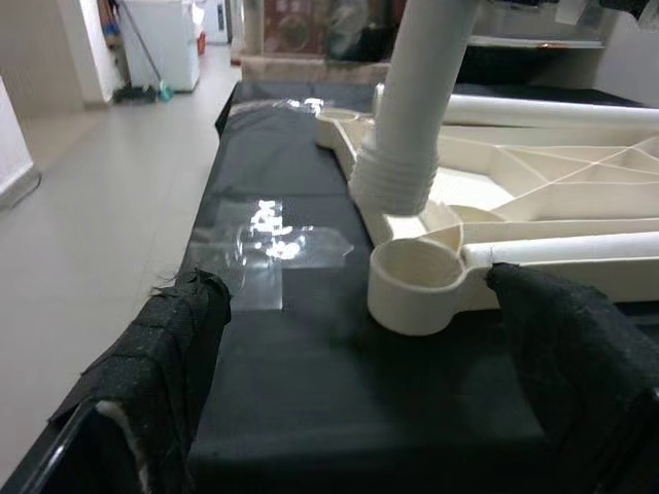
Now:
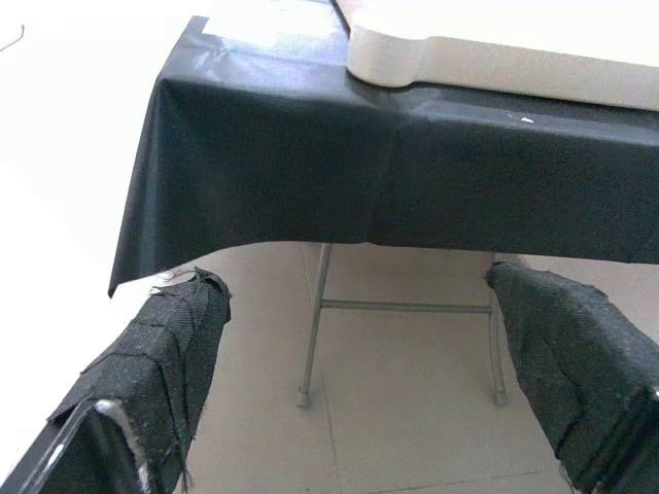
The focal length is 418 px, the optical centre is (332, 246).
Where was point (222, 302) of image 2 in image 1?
on the gripper
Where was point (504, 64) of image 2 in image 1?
hidden
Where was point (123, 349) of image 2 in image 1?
on the gripper
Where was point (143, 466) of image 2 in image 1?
on the gripper
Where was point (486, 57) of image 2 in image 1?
hidden
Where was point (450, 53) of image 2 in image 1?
hidden
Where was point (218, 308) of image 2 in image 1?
on the gripper
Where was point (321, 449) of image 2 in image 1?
out of view
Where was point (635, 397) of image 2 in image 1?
on the gripper
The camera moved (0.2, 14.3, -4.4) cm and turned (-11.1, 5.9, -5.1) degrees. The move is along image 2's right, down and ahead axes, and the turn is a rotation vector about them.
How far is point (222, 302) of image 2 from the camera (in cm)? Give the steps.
Match in image 1: it moves with the camera, so can't triangulate
Depth ≈ 9.3 cm
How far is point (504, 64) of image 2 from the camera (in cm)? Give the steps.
Match in image 1: hidden, so can't triangulate
Depth ≈ 33.2 cm
